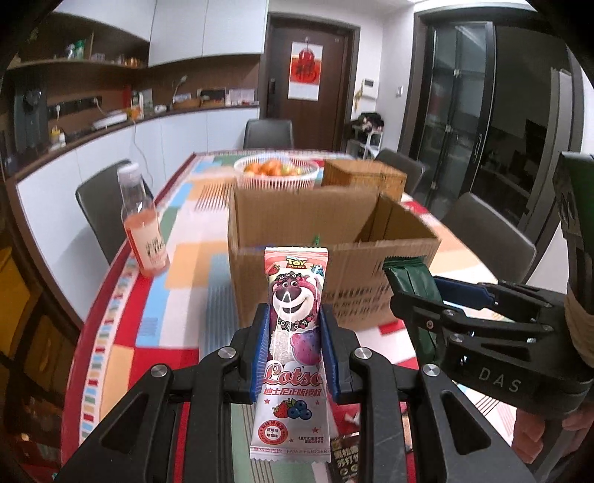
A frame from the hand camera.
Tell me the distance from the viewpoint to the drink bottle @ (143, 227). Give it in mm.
296mm
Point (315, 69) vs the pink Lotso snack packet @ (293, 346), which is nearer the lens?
the pink Lotso snack packet @ (293, 346)
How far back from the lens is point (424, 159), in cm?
163.3cm
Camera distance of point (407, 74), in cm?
138.9cm
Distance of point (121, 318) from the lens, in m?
0.268m
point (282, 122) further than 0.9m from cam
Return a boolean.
true
